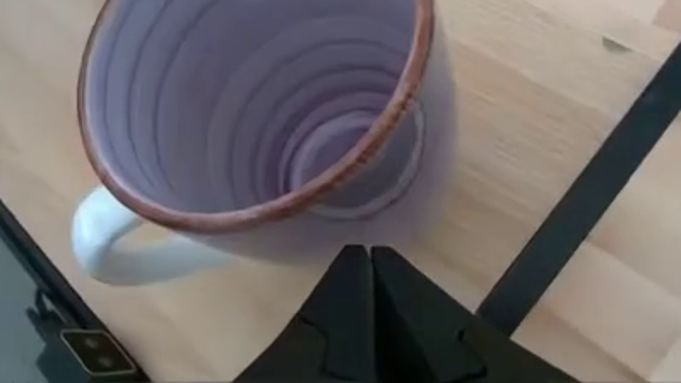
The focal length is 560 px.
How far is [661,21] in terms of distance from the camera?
0.344 m

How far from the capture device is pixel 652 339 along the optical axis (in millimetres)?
296

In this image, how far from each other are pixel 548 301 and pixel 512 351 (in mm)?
271

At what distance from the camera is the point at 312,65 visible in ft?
0.550

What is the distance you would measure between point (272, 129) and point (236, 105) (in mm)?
15

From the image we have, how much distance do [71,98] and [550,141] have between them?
234 millimetres

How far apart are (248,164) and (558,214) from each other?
0.302 feet

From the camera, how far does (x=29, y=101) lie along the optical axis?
0.294 metres

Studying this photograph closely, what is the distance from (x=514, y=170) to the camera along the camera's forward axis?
7.75 inches

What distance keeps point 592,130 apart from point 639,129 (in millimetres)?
36

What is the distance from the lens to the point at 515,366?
0.064 metres

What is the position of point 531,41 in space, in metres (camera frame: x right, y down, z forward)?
(0.072, -0.057, 0.209)

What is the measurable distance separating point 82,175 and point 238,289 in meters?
0.105

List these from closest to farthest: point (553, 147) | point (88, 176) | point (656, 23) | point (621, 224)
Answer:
point (553, 147)
point (88, 176)
point (621, 224)
point (656, 23)

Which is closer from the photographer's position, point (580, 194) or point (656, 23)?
point (580, 194)

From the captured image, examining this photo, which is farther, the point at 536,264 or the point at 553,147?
the point at 553,147

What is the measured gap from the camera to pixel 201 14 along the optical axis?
148mm

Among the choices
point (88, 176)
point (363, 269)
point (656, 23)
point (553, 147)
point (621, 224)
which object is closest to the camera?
point (363, 269)

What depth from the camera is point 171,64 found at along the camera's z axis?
5.88 inches

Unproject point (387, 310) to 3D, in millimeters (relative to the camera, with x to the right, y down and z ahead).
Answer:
(7, 18, 83)

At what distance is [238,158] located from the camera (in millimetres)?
170

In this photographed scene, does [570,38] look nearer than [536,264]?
No

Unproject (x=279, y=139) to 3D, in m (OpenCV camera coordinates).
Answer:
(-0.020, -0.017, 0.179)
